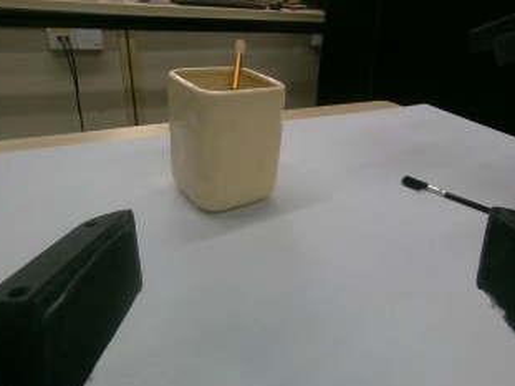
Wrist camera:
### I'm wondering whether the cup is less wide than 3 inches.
no

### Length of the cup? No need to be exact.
Best guess, 5 inches.

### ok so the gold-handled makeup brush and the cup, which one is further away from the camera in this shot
The gold-handled makeup brush is further.

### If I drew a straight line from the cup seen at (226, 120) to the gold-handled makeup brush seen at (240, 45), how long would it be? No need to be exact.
They're about 4 inches apart.

